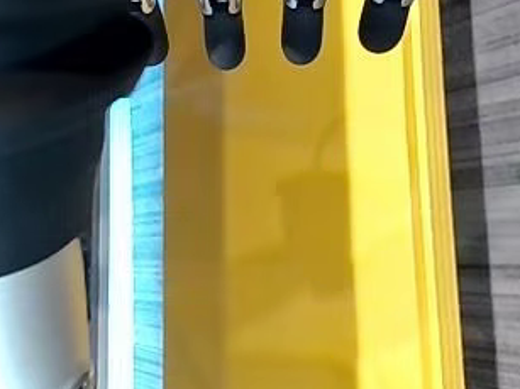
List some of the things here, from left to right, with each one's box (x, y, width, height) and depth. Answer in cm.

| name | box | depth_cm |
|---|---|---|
| black plastic part | [203, 8, 43, 63] | 17.7 |
| black plastic part | [281, 2, 43, 64] | 18.0 |

